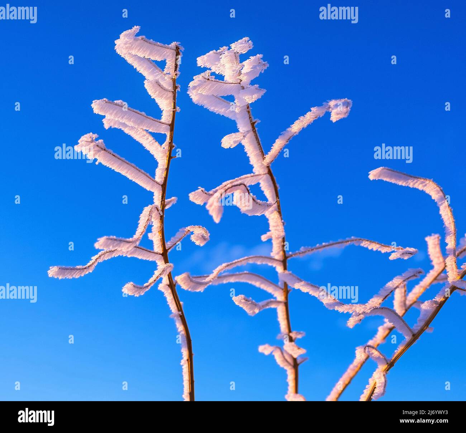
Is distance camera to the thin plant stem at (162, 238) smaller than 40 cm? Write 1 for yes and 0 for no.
0

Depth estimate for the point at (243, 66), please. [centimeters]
67.4 cm

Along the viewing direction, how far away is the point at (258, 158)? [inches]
26.5 in

